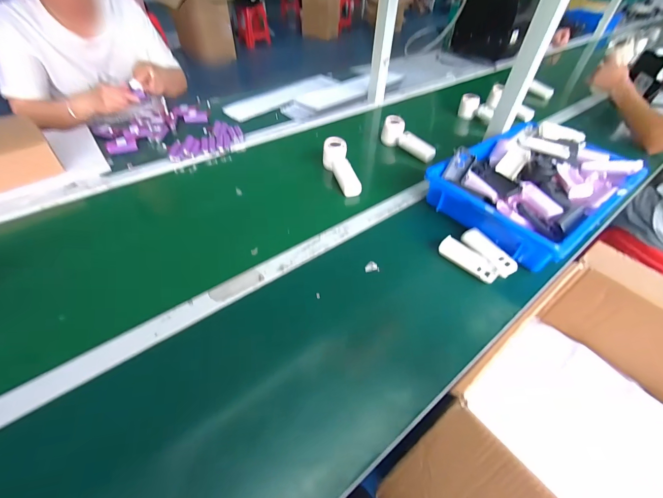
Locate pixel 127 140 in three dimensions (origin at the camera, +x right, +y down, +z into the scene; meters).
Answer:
(-0.524, -0.278, 0.794)

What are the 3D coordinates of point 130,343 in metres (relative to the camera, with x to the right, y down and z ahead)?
(-0.290, 0.137, 0.447)

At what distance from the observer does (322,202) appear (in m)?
1.047

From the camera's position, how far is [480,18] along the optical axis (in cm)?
142.6

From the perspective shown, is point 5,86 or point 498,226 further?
point 5,86

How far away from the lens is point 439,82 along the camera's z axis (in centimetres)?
123.1

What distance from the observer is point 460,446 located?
0.406 meters

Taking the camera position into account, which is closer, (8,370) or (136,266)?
(8,370)

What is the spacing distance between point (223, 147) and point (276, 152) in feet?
0.663

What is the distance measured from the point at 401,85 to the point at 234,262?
3.019 feet

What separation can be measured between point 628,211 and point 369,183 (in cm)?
90.7

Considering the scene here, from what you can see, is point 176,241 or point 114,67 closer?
point 176,241

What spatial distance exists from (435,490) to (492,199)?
19.31 inches

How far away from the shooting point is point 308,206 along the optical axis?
1.041 meters

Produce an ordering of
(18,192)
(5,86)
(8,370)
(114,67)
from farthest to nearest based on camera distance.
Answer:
(114,67) > (5,86) > (18,192) > (8,370)

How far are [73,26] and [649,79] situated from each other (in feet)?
6.266

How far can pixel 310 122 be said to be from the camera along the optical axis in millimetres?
949

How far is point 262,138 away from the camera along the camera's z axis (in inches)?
34.79

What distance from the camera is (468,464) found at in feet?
1.306

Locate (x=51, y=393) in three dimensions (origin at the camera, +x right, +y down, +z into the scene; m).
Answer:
(-0.367, 0.189, 0.405)

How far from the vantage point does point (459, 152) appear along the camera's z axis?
65.7 cm

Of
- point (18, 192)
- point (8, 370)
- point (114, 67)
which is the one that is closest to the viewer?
point (8, 370)

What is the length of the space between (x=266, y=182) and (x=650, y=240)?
50.54 inches
